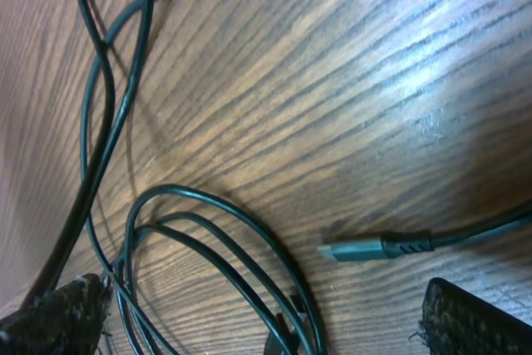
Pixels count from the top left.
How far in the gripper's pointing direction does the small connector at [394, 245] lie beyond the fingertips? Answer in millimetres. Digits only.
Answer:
22
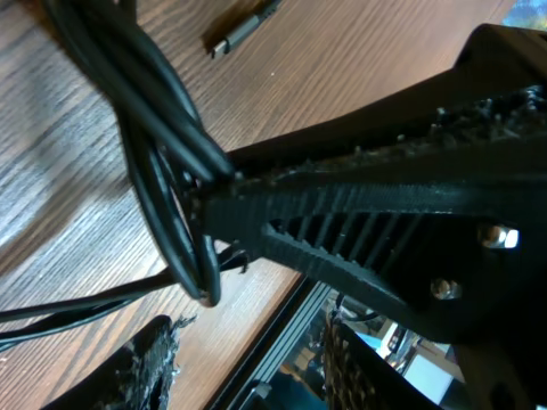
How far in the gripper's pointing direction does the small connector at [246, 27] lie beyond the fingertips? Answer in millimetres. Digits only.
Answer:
126
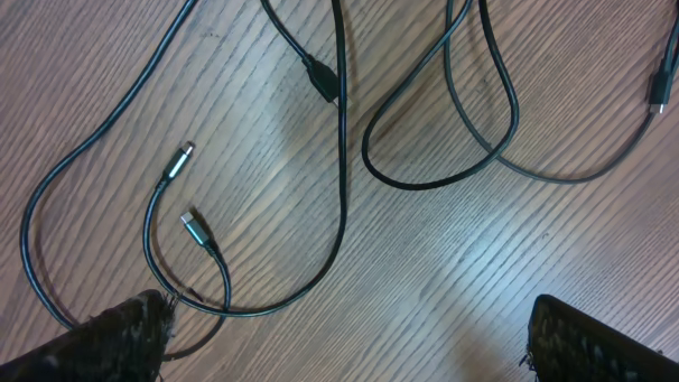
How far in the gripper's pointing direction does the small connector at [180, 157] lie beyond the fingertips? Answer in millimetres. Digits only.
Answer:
183
